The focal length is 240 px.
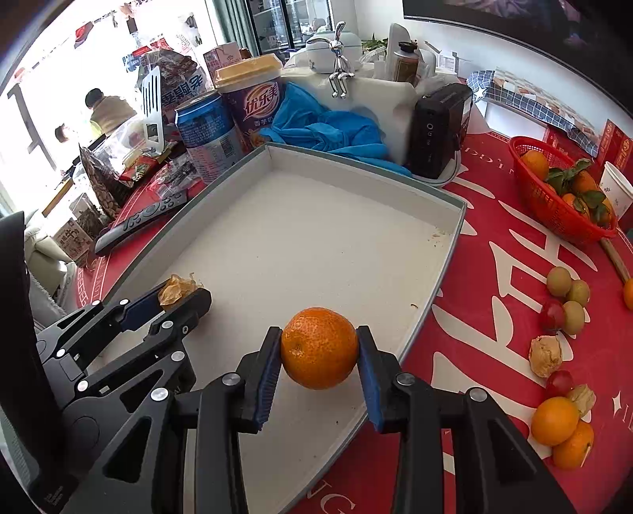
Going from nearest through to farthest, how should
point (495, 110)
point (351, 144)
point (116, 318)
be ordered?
point (116, 318) < point (351, 144) < point (495, 110)

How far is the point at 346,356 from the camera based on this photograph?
9.7cm

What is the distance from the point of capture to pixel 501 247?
6.58 inches

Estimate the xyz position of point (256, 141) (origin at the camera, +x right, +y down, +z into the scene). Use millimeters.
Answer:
(-75, -157, 260)

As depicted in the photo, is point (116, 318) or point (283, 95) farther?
point (283, 95)

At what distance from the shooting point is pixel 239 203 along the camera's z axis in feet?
0.763

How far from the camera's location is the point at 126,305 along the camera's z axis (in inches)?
4.81

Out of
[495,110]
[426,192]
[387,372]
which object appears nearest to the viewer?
[387,372]

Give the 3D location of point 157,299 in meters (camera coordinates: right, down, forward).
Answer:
(-0.113, 0.020, 0.143)

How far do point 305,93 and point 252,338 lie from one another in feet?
0.814

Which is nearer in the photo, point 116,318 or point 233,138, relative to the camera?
point 116,318

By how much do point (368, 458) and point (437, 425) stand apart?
80mm

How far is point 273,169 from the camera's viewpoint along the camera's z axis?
25.4cm

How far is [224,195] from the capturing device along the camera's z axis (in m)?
0.223

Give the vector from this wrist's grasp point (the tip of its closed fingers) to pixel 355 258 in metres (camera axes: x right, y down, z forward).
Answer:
(0.025, -0.045, 0.048)

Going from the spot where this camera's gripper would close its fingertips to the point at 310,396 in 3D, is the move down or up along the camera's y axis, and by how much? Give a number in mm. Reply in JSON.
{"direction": "down", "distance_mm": 36}

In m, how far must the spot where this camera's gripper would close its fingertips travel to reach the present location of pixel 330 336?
0.033

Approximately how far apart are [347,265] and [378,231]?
40mm

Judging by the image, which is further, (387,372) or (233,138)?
(233,138)

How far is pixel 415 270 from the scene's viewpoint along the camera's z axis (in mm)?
165

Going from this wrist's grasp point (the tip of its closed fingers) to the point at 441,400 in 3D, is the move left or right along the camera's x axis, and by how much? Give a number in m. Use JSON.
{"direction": "right", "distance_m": 0.041}

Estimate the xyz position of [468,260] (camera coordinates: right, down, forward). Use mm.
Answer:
(117, -8, 166)

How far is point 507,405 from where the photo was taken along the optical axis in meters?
0.102

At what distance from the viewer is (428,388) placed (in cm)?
6.9

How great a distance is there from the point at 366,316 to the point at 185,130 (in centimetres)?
25.3

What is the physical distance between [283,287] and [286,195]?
3.97 inches

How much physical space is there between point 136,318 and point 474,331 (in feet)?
0.738
